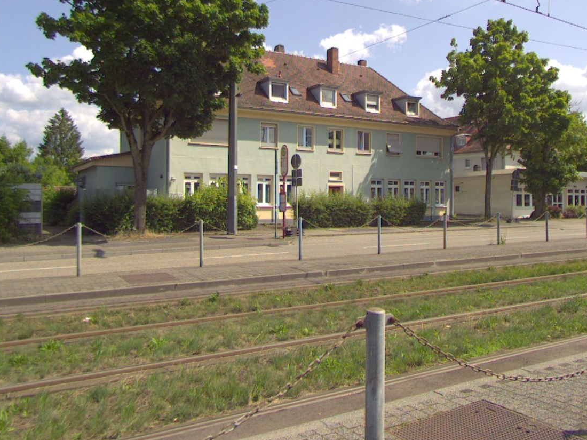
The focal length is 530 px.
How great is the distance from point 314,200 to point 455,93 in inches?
566

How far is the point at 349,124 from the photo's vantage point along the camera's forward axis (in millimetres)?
32361

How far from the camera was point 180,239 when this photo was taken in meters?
19.0

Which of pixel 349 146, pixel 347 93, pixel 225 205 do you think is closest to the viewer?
pixel 225 205

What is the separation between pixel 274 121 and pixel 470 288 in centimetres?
2207

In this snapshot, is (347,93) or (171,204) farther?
(347,93)

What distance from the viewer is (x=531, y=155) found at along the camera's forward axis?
126 feet

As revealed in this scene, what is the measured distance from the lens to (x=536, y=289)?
8756 mm

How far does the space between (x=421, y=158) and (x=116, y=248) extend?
24.4 meters

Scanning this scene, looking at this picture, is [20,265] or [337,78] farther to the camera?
[337,78]

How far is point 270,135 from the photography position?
106 feet

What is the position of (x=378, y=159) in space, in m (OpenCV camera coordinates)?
(5.46, -3.76, 33.62)

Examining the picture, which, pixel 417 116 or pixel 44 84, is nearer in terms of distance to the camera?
pixel 44 84

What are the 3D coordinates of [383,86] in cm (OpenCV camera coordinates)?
(656, -929, 3756)

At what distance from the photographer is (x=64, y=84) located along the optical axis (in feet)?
57.0

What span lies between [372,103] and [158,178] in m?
15.3

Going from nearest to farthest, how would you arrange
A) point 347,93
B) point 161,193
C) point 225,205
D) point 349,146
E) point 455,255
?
1. point 455,255
2. point 225,205
3. point 161,193
4. point 349,146
5. point 347,93

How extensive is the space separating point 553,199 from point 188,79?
39.1 m

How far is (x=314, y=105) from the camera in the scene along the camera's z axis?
31.2m

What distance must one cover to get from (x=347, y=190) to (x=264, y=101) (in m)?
7.43

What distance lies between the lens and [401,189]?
34.7 meters

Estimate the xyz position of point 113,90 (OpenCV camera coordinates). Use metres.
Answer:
(-6.41, -4.43, 18.54)

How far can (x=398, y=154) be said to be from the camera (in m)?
34.5
